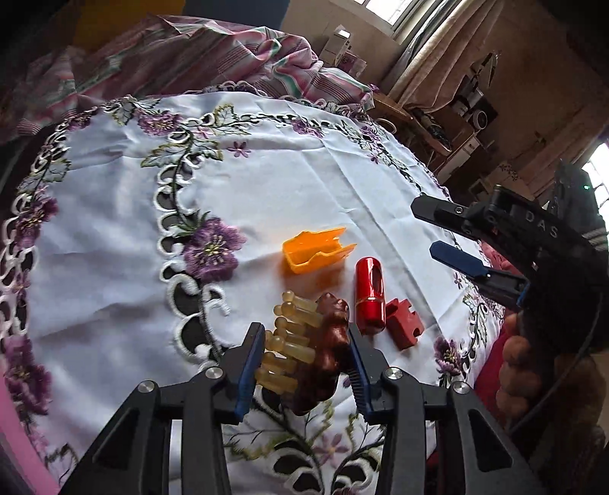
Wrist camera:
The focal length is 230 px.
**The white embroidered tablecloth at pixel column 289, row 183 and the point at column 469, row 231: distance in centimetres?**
19.1

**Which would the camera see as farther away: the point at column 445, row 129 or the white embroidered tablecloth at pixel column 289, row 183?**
point at column 445, row 129

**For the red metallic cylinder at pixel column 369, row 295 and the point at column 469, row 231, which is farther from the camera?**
red metallic cylinder at pixel column 369, row 295

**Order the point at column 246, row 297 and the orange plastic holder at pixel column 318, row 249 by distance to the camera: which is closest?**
point at column 246, row 297

